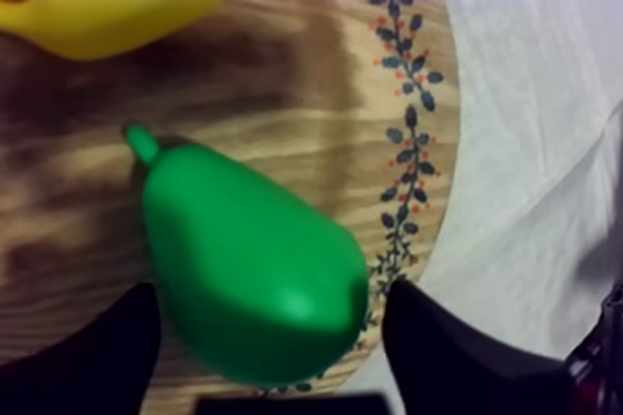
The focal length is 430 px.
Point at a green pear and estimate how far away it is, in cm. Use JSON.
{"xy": [255, 276], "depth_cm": 11.1}
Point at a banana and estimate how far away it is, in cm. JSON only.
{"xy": [90, 22], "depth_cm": 10.8}
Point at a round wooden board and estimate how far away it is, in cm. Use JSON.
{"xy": [22, 221], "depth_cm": 14.5}
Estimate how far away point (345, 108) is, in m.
0.16
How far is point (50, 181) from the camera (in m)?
0.14
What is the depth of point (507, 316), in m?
0.23
